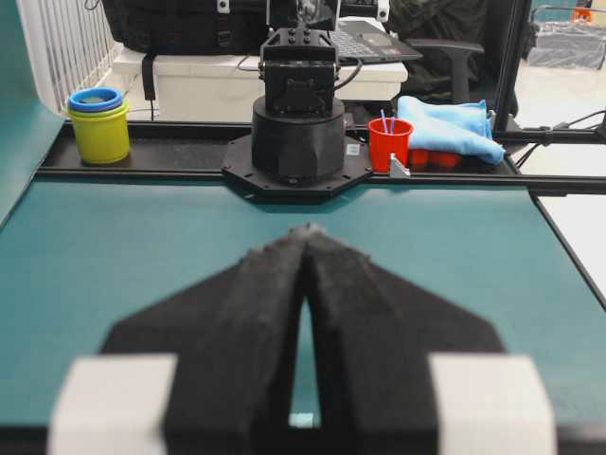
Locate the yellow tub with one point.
(99, 126)
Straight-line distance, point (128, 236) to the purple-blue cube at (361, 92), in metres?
No purple-blue cube visible
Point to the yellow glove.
Yellow glove not found
